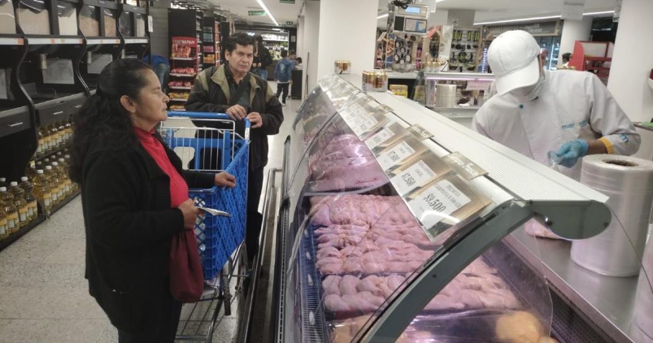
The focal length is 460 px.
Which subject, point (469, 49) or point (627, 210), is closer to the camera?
point (627, 210)

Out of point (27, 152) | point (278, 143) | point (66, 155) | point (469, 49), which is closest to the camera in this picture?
point (27, 152)

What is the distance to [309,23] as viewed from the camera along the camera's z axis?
1480 cm

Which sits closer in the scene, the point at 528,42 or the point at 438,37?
the point at 528,42

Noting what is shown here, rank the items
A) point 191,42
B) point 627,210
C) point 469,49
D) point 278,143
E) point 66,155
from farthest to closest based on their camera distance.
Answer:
point 469,49
point 191,42
point 278,143
point 66,155
point 627,210

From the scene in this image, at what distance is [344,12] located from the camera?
20.5 ft

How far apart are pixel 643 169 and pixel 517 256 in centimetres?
42

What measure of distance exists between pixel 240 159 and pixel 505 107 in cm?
153

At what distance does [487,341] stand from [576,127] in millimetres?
1618

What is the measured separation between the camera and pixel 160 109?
175cm

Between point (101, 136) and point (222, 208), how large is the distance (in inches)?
27.2

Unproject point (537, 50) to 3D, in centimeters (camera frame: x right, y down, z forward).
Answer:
(100, -58, 217)

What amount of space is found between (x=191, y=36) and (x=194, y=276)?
34.4ft

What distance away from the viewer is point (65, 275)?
3281mm

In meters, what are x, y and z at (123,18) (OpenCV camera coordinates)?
(-3.08, -2.32, 6.91)

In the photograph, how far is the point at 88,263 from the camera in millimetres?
1810

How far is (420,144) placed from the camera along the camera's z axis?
126cm

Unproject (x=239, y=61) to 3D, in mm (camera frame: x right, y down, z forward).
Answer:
(-610, -765, 3182)

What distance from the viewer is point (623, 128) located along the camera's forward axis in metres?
2.26

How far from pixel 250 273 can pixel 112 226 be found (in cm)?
145

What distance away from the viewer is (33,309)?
2871 mm

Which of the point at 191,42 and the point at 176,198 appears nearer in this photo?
the point at 176,198

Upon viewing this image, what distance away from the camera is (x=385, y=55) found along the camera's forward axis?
5.87 meters
